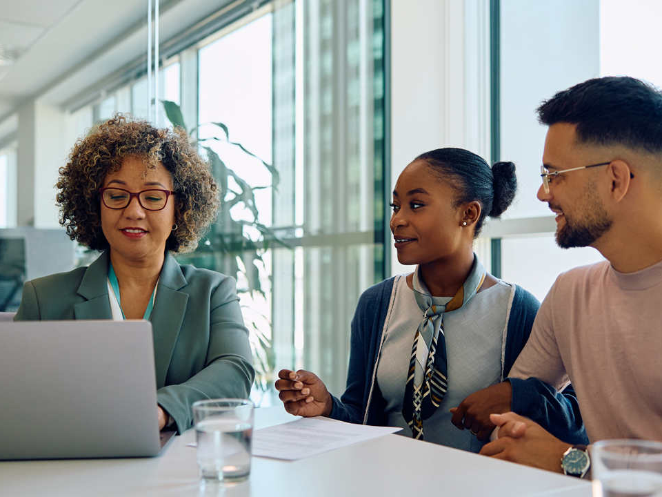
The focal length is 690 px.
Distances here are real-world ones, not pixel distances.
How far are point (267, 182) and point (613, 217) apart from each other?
2265mm

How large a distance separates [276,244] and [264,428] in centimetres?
216

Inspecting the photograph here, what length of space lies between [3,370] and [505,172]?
57.5 inches

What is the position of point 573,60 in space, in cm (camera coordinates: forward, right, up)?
(296, 105, 82)

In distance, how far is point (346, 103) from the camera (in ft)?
12.0

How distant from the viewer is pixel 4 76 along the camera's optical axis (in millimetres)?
2874

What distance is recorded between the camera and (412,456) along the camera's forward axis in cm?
109

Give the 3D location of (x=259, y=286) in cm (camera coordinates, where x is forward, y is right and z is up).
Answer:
(338, -35, -19)

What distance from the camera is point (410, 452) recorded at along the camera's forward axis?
1.12 meters

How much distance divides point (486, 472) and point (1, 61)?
8.77 ft

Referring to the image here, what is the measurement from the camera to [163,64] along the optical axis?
3169 mm

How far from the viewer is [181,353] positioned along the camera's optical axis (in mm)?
1673

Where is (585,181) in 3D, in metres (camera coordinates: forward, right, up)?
(1.41, 0.53, 0.14)

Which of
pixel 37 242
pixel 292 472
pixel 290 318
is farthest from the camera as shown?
pixel 290 318

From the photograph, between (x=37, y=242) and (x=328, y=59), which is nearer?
(x=37, y=242)

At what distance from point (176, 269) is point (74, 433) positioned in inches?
30.9

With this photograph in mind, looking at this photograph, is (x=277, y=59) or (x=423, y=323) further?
(x=277, y=59)

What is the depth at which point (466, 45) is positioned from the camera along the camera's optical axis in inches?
132

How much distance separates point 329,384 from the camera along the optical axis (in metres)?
3.57

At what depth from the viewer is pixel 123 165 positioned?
1.85 m

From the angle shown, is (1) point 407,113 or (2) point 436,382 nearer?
(2) point 436,382

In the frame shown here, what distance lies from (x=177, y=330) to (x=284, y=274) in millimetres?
1798

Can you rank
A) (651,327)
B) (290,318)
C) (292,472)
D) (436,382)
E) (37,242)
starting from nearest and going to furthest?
1. (292,472)
2. (651,327)
3. (436,382)
4. (37,242)
5. (290,318)
